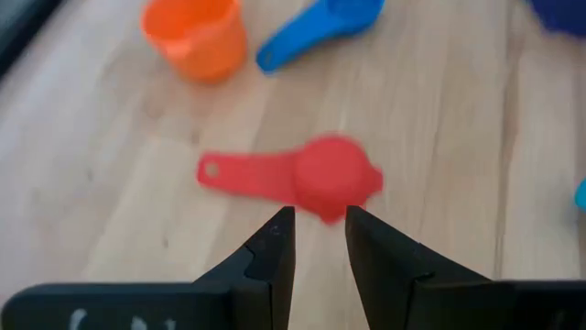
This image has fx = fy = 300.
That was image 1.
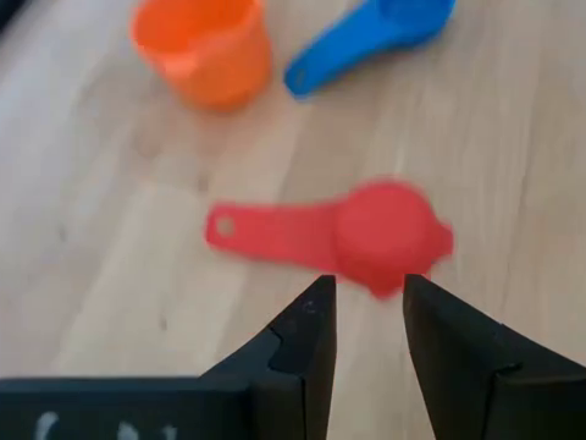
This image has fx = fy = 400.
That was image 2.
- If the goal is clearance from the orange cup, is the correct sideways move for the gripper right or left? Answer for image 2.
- Right
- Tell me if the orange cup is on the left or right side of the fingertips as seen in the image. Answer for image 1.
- Left
